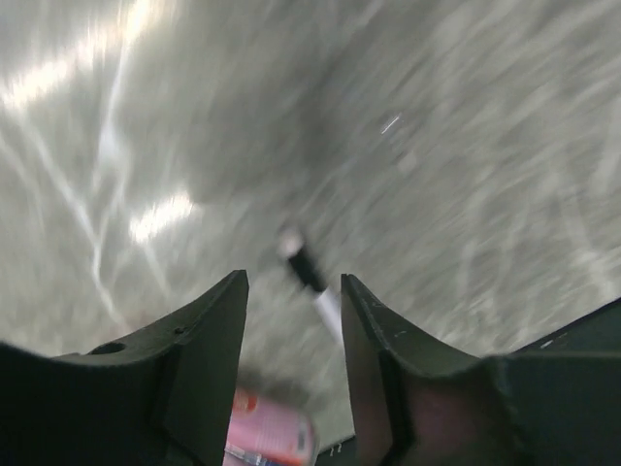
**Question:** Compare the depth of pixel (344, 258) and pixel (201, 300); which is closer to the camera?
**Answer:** pixel (201, 300)

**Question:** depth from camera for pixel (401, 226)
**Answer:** roughly 21.0 centimeters

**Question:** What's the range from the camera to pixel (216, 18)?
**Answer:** roughly 14.7 centimeters

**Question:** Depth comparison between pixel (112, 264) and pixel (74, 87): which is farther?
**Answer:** pixel (112, 264)

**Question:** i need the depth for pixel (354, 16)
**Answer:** roughly 15.5 centimeters

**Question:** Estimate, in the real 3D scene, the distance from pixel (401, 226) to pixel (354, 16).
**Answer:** roughly 10.6 centimeters

